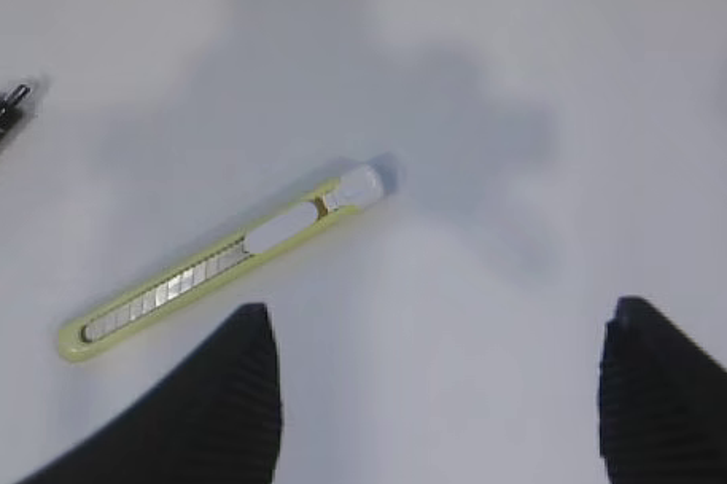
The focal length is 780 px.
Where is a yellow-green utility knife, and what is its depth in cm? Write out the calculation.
Position in the image: (350, 193)
Endpoints: (59, 351), (380, 176)
Apparent size = √((380 - 59)² + (351 - 176)²) = 366 px
Physical size ≈ 12.8 cm
Distance = focal length × physical size / apparent size = 780 × 12.8 / 366 = 27.3 cm
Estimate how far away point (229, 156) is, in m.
0.290
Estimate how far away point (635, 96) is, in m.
0.293
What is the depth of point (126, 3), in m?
0.296
